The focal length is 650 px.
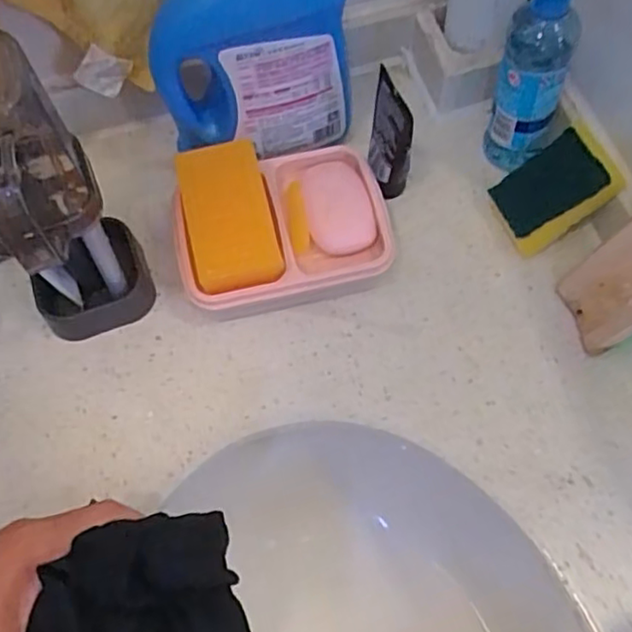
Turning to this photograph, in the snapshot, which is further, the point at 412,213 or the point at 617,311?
the point at 412,213

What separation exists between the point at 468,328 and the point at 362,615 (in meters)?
0.26

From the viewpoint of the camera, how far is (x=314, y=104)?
19.44 inches

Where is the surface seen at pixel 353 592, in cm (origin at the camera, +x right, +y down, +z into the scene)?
(3.1, 22.8, 53.9)

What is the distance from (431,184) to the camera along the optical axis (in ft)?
1.77

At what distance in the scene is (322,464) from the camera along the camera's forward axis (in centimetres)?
49.4

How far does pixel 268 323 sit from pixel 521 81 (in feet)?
0.82

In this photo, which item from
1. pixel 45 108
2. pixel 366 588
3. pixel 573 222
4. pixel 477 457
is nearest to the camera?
pixel 45 108

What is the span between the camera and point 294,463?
0.49 m

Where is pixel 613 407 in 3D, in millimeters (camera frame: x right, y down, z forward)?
(208, 64, 456)

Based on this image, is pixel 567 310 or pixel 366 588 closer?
pixel 567 310

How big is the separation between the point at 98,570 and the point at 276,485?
7.18 inches

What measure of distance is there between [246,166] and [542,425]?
0.27 meters

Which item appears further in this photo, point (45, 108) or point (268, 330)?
point (268, 330)

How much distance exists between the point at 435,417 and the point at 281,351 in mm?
120

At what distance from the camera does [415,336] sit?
1.586 ft

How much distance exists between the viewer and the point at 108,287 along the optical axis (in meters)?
0.49

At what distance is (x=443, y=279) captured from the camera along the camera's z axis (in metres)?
0.50

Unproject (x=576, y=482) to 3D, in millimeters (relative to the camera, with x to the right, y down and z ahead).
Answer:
(174, 111, 434)

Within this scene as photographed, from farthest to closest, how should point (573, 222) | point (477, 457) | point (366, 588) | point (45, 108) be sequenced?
point (366, 588) > point (573, 222) > point (477, 457) > point (45, 108)

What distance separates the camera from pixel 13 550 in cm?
35.6

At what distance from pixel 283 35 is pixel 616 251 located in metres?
0.27

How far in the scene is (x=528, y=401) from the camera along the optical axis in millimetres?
458
